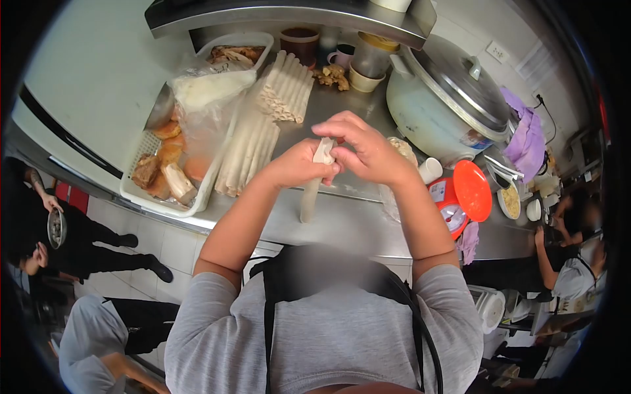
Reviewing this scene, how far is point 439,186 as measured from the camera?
489 mm

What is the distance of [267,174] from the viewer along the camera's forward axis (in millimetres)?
265

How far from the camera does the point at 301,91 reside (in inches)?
22.54

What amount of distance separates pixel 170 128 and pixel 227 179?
0.25 m

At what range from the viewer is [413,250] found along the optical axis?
312 mm

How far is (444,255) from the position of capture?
288 millimetres

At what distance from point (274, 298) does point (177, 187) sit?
1.212 feet

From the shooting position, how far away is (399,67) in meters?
0.41

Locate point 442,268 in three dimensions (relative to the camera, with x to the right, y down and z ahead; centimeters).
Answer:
(20.3, 11.2, 24.1)

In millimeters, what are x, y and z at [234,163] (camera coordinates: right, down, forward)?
(-170, -73, 435)

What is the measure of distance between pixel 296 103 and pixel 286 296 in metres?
0.52

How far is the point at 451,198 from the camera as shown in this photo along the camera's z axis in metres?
0.45

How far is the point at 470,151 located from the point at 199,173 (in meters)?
0.75

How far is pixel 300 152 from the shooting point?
10.31 inches

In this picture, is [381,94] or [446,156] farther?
[381,94]

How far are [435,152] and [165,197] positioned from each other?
0.80m

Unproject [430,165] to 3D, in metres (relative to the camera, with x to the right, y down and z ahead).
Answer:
(0.355, -0.086, 0.505)

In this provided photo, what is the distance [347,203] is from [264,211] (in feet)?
0.94

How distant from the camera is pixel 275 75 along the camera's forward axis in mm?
477
